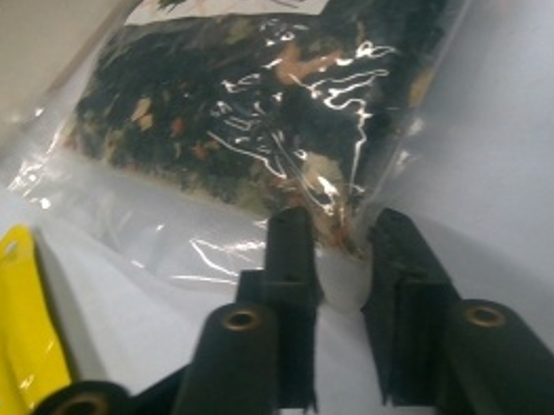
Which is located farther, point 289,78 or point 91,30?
point 91,30

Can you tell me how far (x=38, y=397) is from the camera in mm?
139

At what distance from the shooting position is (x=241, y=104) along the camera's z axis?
4.47 inches

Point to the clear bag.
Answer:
[274,97]

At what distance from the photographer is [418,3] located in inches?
3.88

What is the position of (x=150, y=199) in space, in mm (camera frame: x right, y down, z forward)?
(-47, -3, 174)

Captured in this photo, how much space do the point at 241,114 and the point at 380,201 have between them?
0.145 feet

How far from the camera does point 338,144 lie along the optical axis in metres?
0.093

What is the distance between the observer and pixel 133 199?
179mm

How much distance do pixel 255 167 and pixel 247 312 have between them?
4.1 centimetres

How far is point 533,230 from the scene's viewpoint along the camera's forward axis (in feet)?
0.328

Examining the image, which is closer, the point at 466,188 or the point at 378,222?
the point at 378,222

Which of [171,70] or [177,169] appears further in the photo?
[171,70]

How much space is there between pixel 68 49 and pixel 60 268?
0.445ft

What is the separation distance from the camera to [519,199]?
10.5cm

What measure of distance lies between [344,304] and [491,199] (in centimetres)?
4.6

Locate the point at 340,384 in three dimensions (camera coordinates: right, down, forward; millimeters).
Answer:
(15, 42, 107)

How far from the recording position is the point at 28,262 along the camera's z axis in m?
0.181
